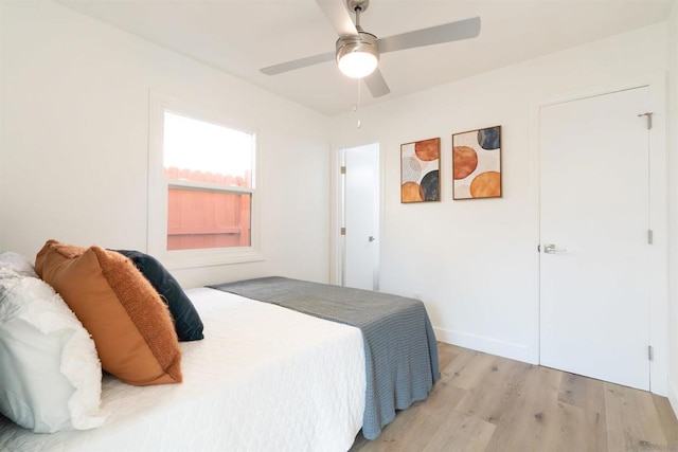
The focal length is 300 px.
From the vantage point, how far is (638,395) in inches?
80.0

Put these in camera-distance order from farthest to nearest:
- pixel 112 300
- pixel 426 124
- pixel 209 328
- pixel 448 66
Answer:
1. pixel 426 124
2. pixel 448 66
3. pixel 209 328
4. pixel 112 300

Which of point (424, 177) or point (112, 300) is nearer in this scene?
point (112, 300)

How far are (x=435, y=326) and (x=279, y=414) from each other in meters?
2.25

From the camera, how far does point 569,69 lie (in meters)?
2.38

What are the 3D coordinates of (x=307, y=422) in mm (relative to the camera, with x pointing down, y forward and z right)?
(851, 1293, -135)

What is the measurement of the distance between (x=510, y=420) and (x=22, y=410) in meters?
2.19

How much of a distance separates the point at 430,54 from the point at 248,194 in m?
2.10

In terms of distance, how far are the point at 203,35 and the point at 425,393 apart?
3.01 meters

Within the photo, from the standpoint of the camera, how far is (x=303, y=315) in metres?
1.79

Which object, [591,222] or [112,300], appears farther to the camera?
[591,222]

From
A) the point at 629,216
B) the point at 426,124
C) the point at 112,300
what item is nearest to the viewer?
the point at 112,300

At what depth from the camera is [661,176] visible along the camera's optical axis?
6.68 feet

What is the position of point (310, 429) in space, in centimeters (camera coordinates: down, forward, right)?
(88, 130, -12)

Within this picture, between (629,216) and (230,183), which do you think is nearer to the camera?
(629,216)

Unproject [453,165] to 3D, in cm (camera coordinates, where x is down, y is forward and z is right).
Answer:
(-59, 292, 112)

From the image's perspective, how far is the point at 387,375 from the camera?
1697mm

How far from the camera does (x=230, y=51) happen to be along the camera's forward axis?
8.09ft

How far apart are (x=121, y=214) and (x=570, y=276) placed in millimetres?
3487

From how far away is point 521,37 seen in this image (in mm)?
2230

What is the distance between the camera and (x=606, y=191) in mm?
2230

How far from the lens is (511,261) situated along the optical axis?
2.63 meters

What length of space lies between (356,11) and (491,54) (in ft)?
4.28
